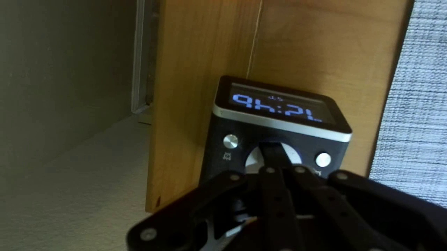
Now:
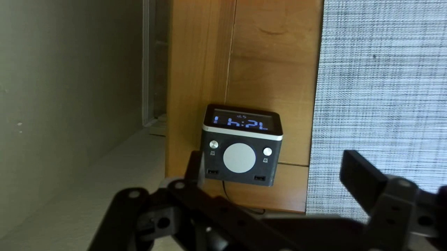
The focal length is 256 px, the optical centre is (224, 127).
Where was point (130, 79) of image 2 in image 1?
[118, 54]
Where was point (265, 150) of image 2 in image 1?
[320, 156]
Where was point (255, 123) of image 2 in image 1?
[299, 110]
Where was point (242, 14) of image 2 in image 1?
out of view
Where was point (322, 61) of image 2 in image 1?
[415, 15]
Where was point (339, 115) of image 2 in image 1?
[425, 108]
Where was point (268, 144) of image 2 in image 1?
[325, 148]
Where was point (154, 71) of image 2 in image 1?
[149, 49]
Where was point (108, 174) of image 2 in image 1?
[78, 169]
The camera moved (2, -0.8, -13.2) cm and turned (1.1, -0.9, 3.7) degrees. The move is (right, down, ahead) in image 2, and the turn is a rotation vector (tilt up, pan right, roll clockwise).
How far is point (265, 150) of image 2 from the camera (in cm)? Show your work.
Same point in image 1: (320, 156)
Lens distortion: small
With the camera's turn undone = (320, 156) rotated by (-1.1, 0.9, -3.7) degrees = (327, 155)
Parallax in x = 327 - 265 = 62 px
Pixels from centre = 327 - 224 = 103 px
Depth = (focal length * move right - pixels from centre * move ahead) / parallax = (256 * 2 - 103 * (-13.2)) / 62 = (512 - (-1359.6)) / 62 = 1871.6 / 62 = 30.2 cm
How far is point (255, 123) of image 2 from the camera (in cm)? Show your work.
Same point in image 1: (299, 110)
Lens distortion: small
With the camera's turn undone = (299, 110) rotated by (-1.1, 0.9, -3.7) degrees = (302, 110)
Parallax in x = 302 - 255 = 47 px
Pixels from centre = 302 - 224 = 78 px
Depth = (focal length * move right - pixels from centre * move ahead) / parallax = (256 * 2 - 78 * (-13.2)) / 47 = (512 - (-1029.6)) / 47 = 1541.6 / 47 = 32.8 cm
